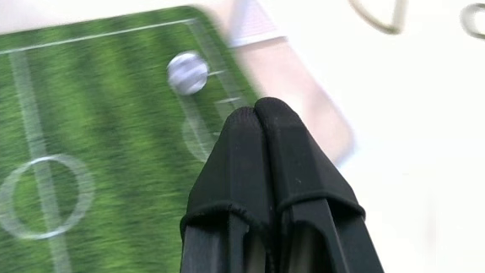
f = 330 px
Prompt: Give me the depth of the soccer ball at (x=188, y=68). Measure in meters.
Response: 0.193

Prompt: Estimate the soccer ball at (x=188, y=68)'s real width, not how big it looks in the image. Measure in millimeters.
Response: 25

